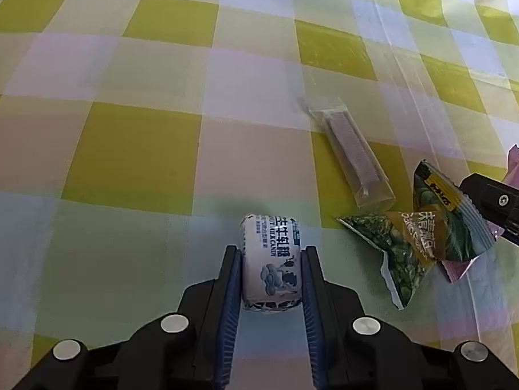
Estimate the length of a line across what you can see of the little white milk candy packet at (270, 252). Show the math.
Real size ≈ 3.3 cm
Endpoints: (270, 217), (272, 311)
Size in the image = √((272 − 270)² + (311 − 217)²) = 94 px
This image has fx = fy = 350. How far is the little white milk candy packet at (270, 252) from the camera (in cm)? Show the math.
Distance from the camera = focal length × real size ÷ size in the image = 350 × 3.3 ÷ 94 = 12.3 cm
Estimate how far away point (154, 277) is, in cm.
12.4
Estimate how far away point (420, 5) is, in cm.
31.3
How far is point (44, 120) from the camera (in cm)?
14.6
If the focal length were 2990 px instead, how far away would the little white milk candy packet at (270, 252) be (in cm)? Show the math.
Distance from the camera = focal length × real size ÷ size in the image = 2990 × 3.3 ÷ 94 = 105.0 cm
